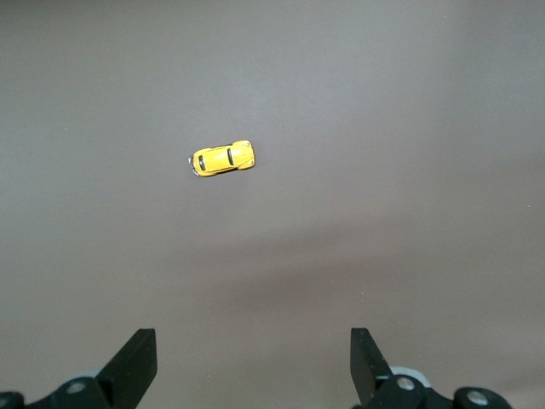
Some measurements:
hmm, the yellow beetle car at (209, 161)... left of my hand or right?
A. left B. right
A.
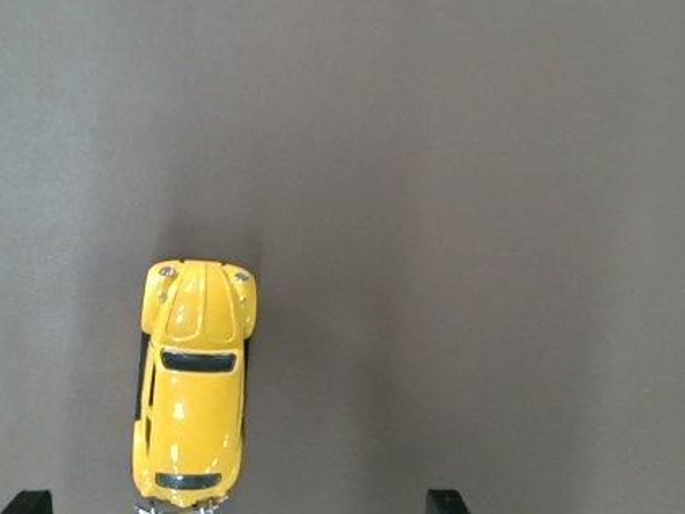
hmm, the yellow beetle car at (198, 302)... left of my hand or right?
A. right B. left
B.
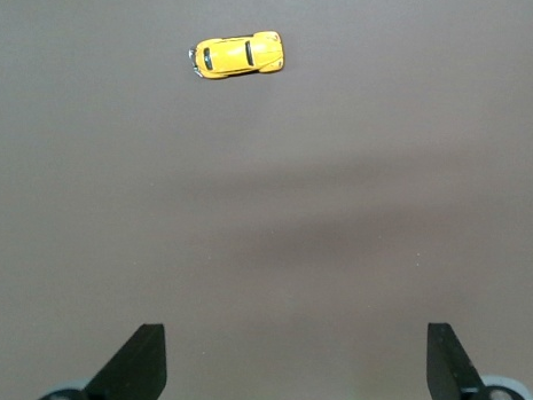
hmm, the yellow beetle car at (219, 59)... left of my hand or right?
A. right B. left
B.
